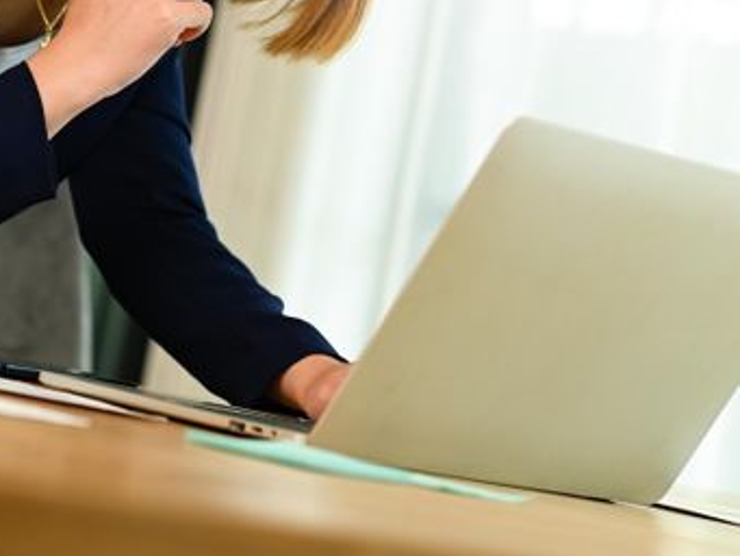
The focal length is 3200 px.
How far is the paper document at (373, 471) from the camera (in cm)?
184.2
